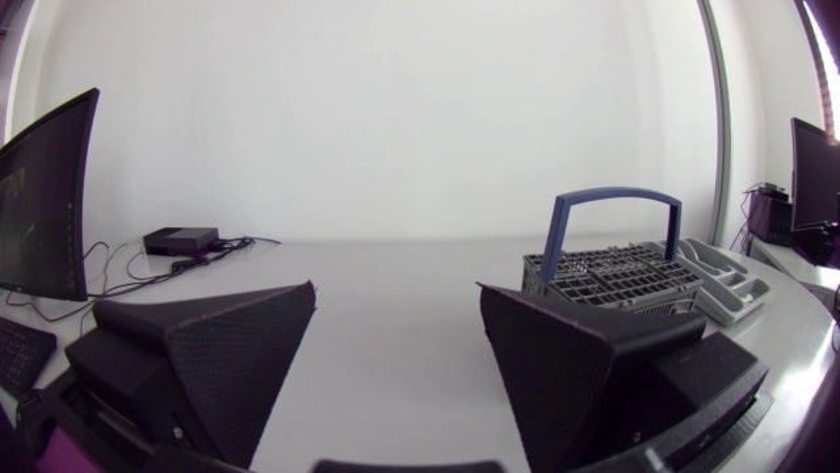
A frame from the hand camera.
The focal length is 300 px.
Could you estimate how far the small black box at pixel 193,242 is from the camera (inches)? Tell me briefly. Approximately 24.8 inches.
